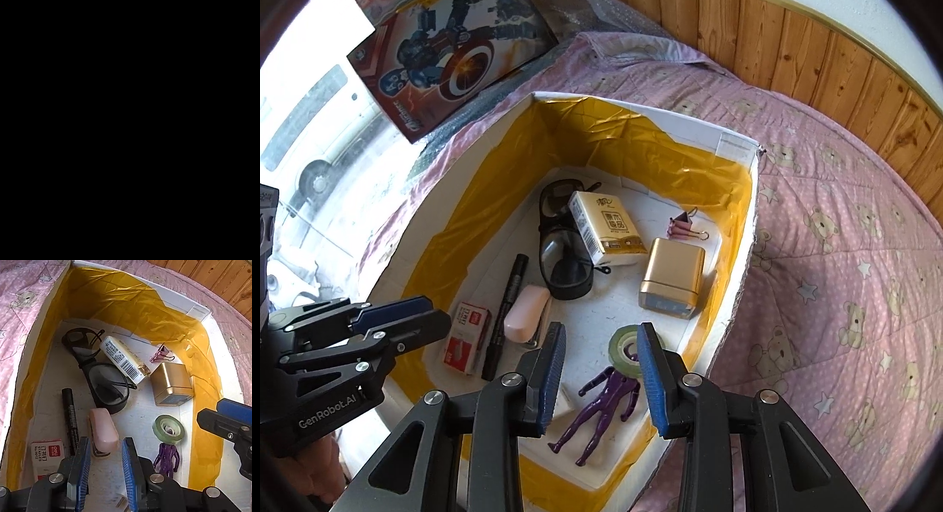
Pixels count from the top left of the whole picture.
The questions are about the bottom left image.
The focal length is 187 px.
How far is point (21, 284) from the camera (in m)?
0.31
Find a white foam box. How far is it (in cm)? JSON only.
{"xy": [230, 367], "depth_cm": 19.8}
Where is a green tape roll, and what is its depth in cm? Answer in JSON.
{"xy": [167, 428], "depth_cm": 26.1}
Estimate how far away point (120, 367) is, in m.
0.25
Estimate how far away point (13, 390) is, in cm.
11.1
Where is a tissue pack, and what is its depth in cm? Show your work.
Location: (123, 361)
Edge pixels: (103, 339), (144, 378)
Size in pixels = √((144 - 103)² + (378 - 339)²) = 57 px
Physical size ≈ 7.6 cm
Distance = focal length · physical size / size in pixels = 187 · 7.6 / 57 = 24.9 cm
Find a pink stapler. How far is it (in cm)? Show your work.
Location: (104, 429)
Edge pixels: (91, 434), (116, 428)
Size in pixels = √((116 - 91)² + (434 - 428)²) = 26 px
Physical size ≈ 2.9 cm
Distance = focal length · physical size / size in pixels = 187 · 2.9 / 26 = 20.9 cm
